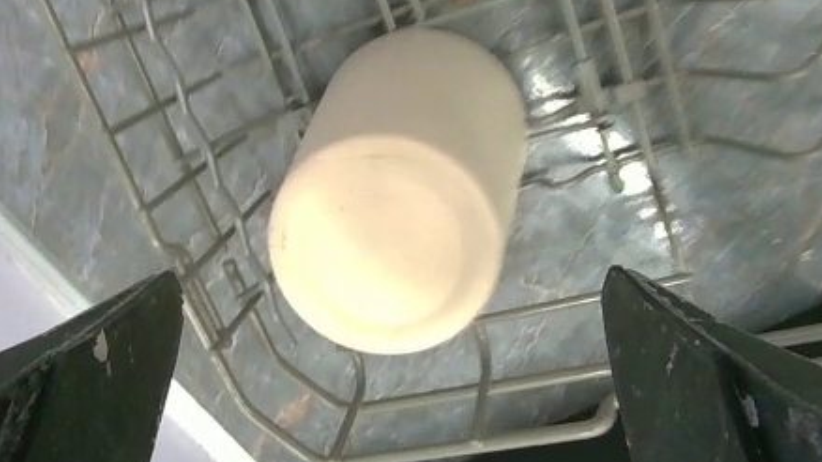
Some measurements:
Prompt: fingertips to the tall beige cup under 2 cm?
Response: No

